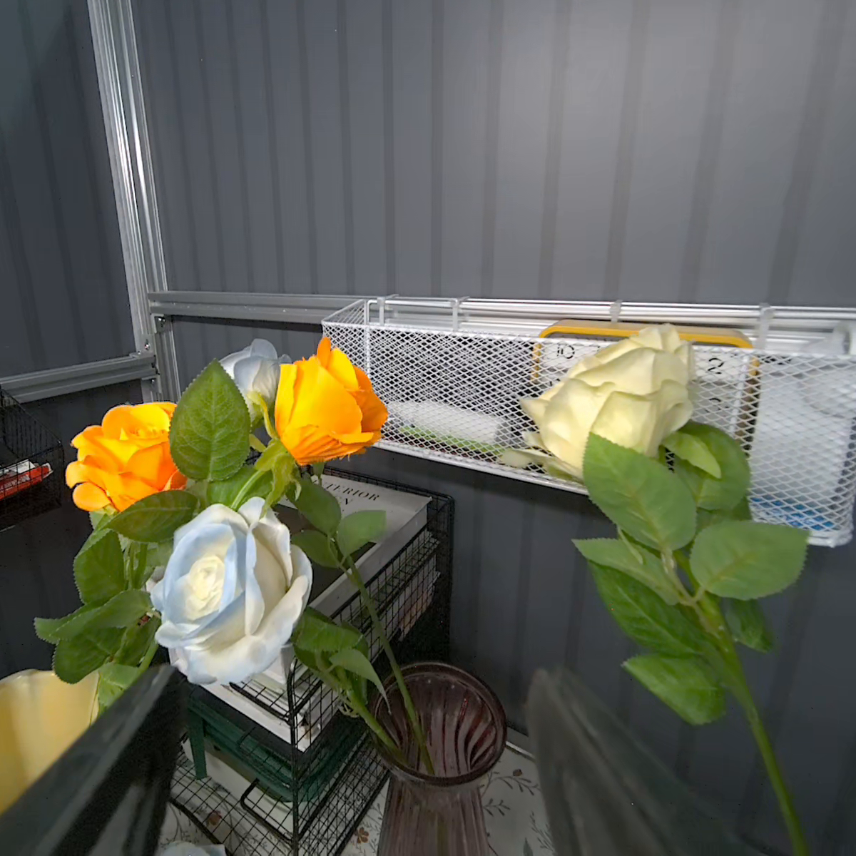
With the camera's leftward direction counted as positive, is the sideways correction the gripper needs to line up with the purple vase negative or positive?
negative

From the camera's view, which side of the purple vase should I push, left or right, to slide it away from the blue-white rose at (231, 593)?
left

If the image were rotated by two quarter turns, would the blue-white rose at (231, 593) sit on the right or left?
right

